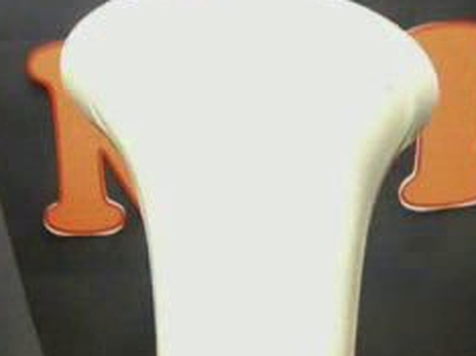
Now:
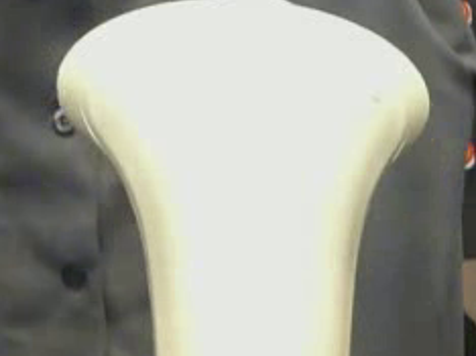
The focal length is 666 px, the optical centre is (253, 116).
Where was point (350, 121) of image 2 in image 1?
moved
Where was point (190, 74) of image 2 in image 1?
moved
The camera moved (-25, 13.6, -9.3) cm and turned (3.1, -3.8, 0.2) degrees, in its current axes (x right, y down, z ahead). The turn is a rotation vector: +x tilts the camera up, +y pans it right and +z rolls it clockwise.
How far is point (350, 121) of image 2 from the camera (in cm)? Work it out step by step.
In image 1: it moved, so can't triangulate
Estimated depth ≈ 13.9 cm
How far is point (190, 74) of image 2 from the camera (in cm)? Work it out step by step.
In image 1: it moved, so can't triangulate
Estimated depth ≈ 13.9 cm
